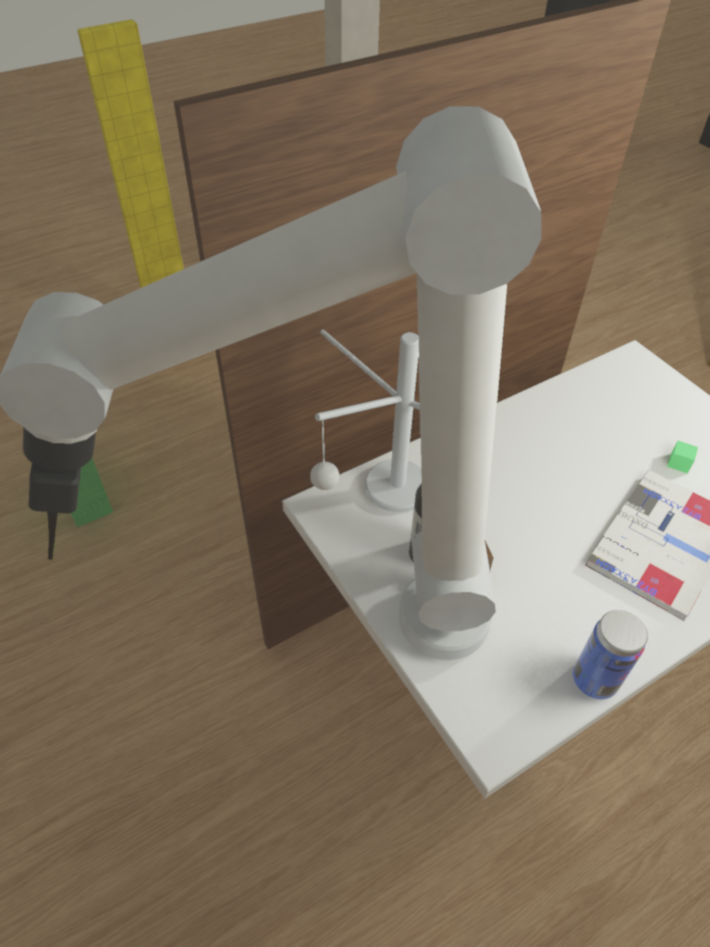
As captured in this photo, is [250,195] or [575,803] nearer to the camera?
[250,195]

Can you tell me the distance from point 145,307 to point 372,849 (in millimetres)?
1326

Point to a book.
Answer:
(658, 546)

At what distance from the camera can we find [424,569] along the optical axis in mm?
945

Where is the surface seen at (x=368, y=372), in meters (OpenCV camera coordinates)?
(0.020, -0.150, 1.095)

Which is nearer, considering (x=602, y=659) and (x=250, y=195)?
(x=602, y=659)

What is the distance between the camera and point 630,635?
2.928 ft

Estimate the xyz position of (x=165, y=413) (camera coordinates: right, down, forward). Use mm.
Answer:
(-616, -194, 2404)

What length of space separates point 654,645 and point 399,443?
1.514ft

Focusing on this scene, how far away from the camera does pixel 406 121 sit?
103.6 cm

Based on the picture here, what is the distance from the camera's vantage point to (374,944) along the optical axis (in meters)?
1.45

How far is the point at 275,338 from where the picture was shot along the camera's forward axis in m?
1.17

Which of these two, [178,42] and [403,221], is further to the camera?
[178,42]

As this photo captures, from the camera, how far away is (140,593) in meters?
1.96

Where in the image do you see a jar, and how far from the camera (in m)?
(610, 654), 0.895 m

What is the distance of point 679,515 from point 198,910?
1.20m

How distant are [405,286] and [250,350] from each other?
295 millimetres

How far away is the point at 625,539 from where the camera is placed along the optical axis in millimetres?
1132

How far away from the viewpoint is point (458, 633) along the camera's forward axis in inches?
39.50
